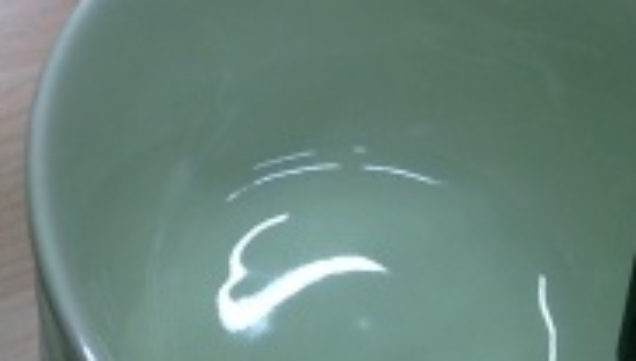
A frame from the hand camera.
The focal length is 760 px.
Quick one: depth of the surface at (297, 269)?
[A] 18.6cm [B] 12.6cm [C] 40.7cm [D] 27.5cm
A
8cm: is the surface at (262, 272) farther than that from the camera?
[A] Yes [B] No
A
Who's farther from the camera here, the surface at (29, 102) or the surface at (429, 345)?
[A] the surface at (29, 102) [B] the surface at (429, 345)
A
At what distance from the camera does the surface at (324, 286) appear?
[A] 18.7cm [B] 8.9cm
A
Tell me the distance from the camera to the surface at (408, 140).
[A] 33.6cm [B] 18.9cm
B
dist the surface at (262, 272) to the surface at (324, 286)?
1.6cm
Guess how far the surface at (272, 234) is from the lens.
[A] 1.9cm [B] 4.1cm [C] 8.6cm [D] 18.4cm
D
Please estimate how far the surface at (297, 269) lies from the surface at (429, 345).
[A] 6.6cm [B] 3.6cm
B
